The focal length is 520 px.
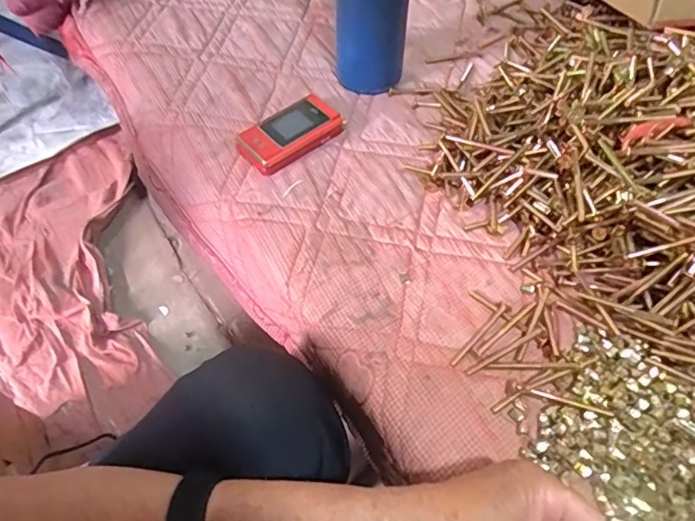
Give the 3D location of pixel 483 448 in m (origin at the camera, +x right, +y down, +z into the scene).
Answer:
(0.095, 0.131, 0.360)

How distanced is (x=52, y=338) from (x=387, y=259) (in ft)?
2.42

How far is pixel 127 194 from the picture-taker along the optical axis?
1.07 metres

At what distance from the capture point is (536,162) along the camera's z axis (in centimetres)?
45.8

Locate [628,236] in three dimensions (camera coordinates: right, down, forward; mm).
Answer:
(228, -20, 418)

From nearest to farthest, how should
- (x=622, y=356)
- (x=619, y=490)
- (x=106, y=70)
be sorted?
1. (x=619, y=490)
2. (x=622, y=356)
3. (x=106, y=70)

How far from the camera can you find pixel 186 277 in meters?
0.98

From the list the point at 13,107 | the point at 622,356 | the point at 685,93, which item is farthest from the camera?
the point at 13,107

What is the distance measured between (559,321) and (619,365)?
53 mm

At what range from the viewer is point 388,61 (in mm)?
549

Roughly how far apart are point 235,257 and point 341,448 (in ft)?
0.68

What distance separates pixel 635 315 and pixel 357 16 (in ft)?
1.20

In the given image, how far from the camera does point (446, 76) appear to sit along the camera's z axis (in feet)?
1.95

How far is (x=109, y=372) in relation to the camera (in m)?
0.87

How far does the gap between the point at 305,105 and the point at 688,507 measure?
457mm

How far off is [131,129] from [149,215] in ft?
1.70

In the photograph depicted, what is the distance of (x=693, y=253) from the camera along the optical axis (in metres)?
0.38

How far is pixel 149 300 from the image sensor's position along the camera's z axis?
96.0cm

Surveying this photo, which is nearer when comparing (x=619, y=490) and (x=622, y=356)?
(x=619, y=490)

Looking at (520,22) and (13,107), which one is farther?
(13,107)

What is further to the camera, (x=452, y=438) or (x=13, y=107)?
(x=13, y=107)

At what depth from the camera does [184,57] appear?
60.3 cm

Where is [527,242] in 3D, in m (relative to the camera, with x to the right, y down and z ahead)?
(0.158, -0.016, 0.454)
